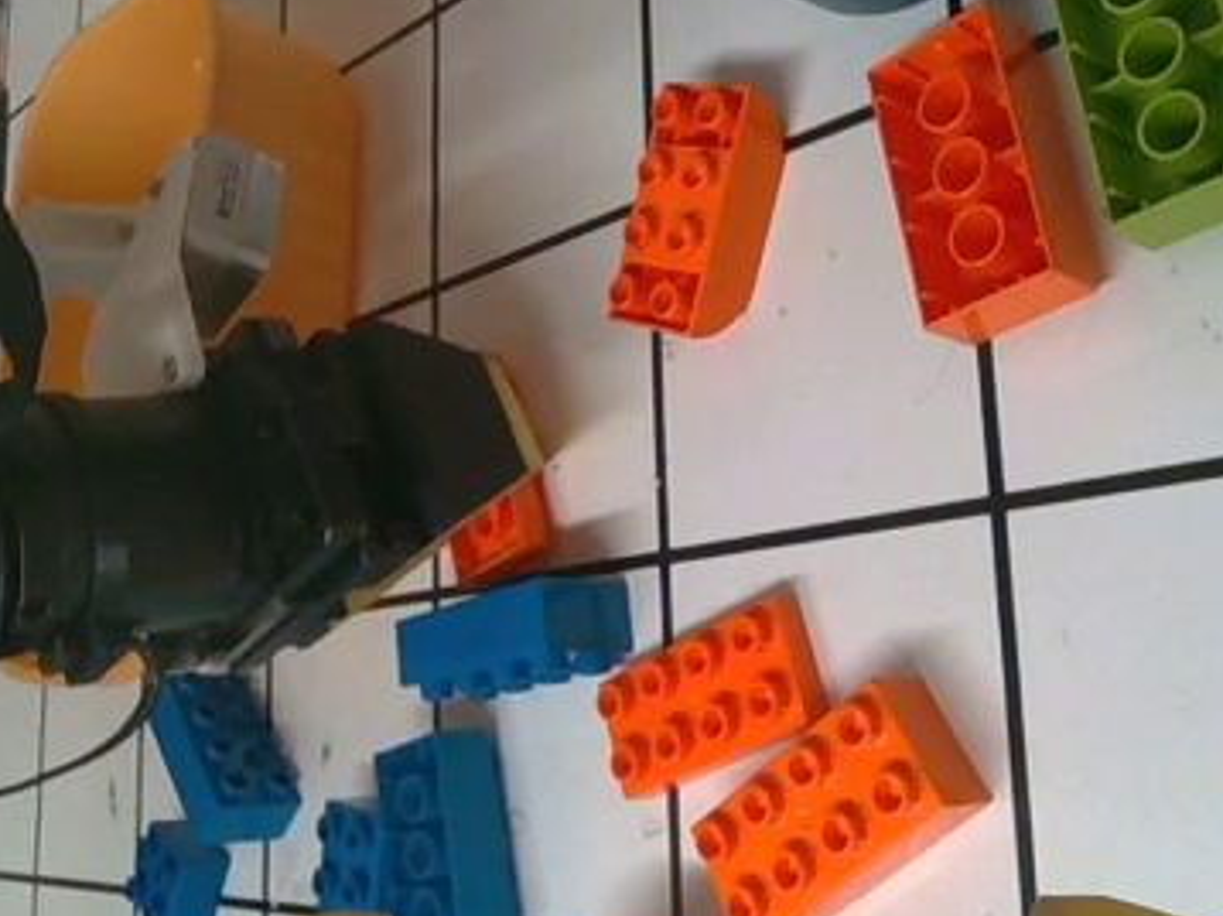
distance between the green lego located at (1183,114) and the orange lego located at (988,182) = 4.0 centimetres
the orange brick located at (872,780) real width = 3.3 centimetres
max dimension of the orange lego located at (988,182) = 6.8 centimetres
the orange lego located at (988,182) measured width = 3.7 centimetres
